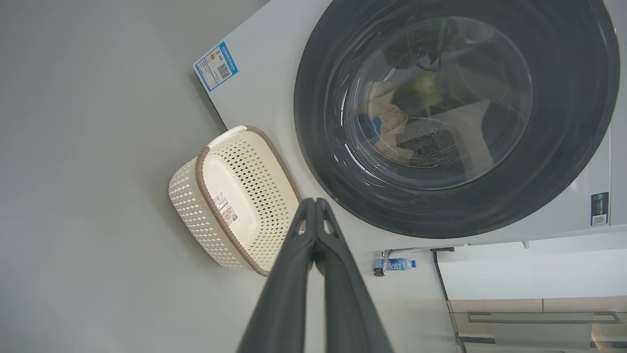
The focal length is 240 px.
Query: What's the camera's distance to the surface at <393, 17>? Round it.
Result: 0.39 meters.
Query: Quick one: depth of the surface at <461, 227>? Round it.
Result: 0.45 meters.
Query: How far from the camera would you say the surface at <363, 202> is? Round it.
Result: 0.52 meters.
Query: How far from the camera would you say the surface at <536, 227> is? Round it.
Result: 0.44 meters.
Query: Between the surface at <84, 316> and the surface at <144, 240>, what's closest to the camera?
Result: The surface at <84, 316>.
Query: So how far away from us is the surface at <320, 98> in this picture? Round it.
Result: 0.47 meters.
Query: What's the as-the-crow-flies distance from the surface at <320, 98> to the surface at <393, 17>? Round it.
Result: 0.18 meters.
